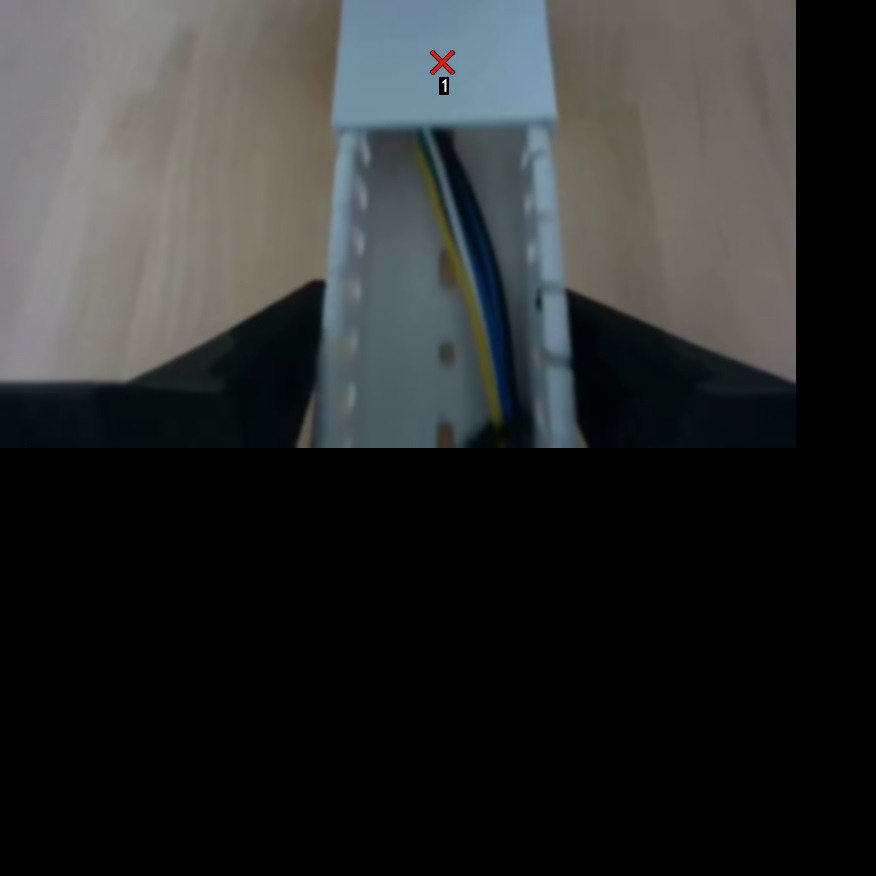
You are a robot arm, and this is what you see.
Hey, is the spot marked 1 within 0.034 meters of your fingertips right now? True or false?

False.

